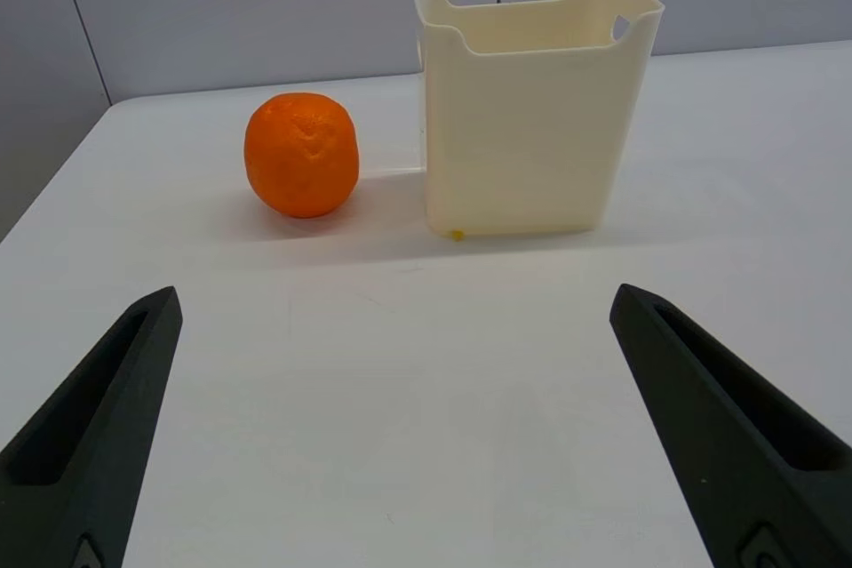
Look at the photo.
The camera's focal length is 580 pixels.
Operator: What's the actual width across the orange at (x=299, y=149), in mm?
Robot: Roughly 71 millimeters.
Operator: Could you estimate how far the orange at (x=299, y=149) is from the camera, in mm?
Robot: Roughly 341 millimeters.
